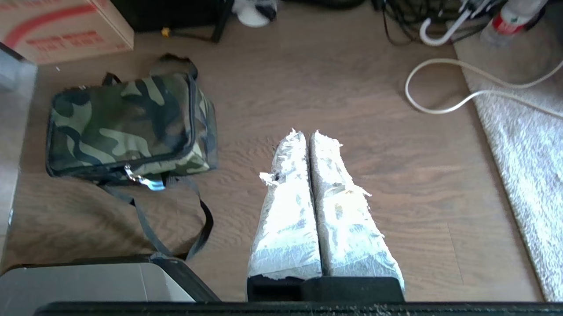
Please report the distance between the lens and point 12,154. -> Point 12,154 has a depth from the camera of 802 mm.
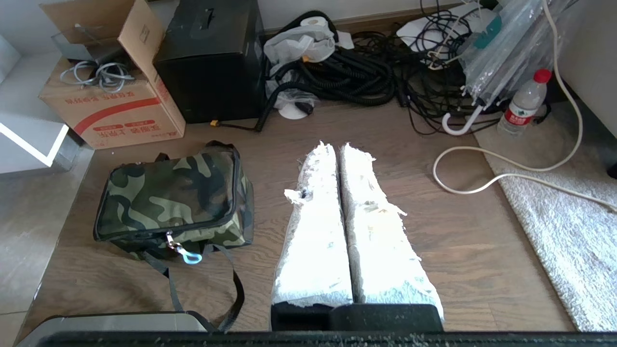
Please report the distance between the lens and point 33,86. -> Point 33,86 has a depth from the camera of 1102 mm.
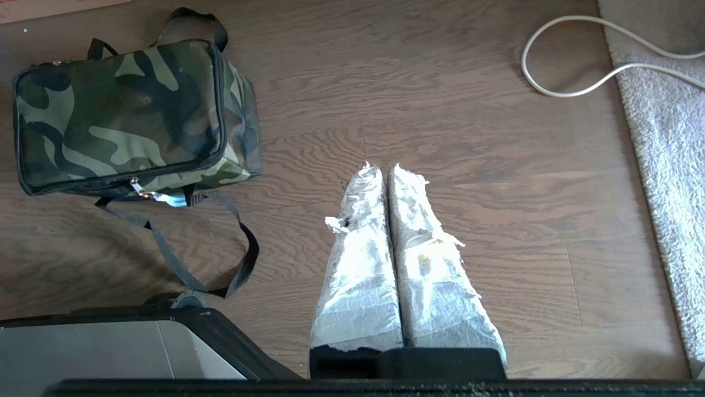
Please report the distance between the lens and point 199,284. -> Point 199,284 has a depth from the camera of 652 mm.
